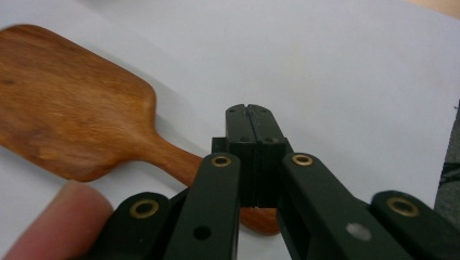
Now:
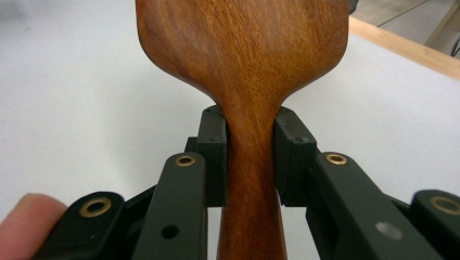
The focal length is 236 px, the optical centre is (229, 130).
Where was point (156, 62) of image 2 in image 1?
moved
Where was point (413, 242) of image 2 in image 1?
on the gripper
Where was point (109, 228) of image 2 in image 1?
on the gripper
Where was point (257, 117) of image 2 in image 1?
moved
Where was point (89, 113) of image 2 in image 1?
out of view
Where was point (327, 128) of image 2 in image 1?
[164, 23]
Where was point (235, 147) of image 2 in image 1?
moved
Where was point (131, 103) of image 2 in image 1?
out of view
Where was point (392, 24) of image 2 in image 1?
out of view
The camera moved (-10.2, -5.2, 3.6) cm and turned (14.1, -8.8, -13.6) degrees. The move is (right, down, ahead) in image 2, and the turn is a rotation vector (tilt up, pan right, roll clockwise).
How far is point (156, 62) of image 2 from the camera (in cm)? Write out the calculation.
Match in image 1: it moved, so can't triangulate
Depth ≈ 10.0 cm
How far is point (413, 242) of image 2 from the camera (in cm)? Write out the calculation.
Match in image 1: it moves with the camera, so can't triangulate
Depth ≈ 4.8 cm
